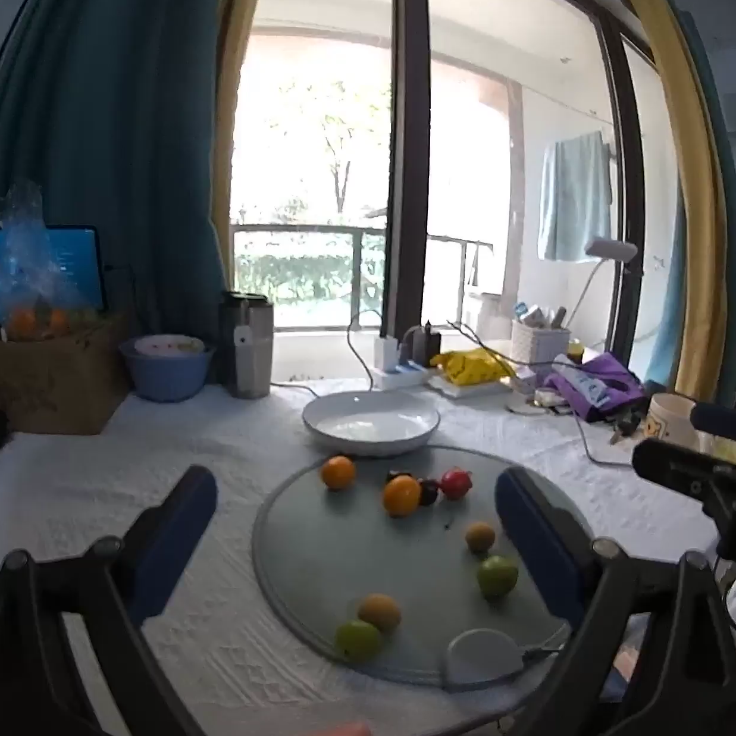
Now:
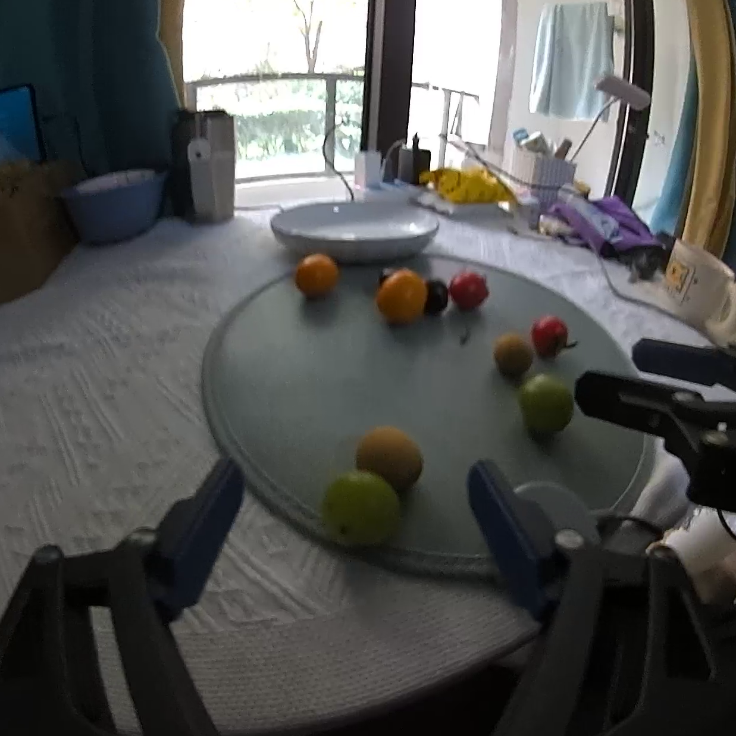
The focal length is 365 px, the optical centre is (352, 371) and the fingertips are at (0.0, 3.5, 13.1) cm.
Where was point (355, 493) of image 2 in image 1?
[354, 632]
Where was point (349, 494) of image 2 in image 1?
[351, 632]
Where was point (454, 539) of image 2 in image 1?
[418, 662]
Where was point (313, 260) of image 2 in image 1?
[335, 462]
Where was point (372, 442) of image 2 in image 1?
[369, 604]
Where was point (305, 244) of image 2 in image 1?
[330, 440]
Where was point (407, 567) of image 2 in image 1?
[387, 677]
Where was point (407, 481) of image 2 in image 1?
[390, 627]
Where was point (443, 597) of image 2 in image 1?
[409, 695]
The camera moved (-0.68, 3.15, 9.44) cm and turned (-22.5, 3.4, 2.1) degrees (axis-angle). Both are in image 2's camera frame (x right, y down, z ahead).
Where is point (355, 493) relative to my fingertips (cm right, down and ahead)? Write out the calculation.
In image 1: (354, 632)
Lens distortion: too large to triangulate
Depth ~ 12.4 cm
Right of the camera ~ 0.1 cm
Down from the camera ~ 4.3 cm
Offset = (right, down, depth) - fingertips = (0.1, 4.3, 12.4) - (0.0, 3.5, 13.1) = (0.1, 0.8, -0.7) cm
Between the fingers? yes
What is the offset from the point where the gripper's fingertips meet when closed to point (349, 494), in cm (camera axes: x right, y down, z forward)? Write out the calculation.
In image 1: (351, 632)
Lens distortion: too large to triangulate
Depth ~ 12.4 cm
Right of the camera ~ -0.1 cm
Down from the camera ~ 4.4 cm
Offset = (right, down, depth) - fingertips = (-0.1, 4.4, 12.4) - (0.0, 3.5, 13.1) = (-0.1, 0.9, -0.7) cm
Between the fingers? yes
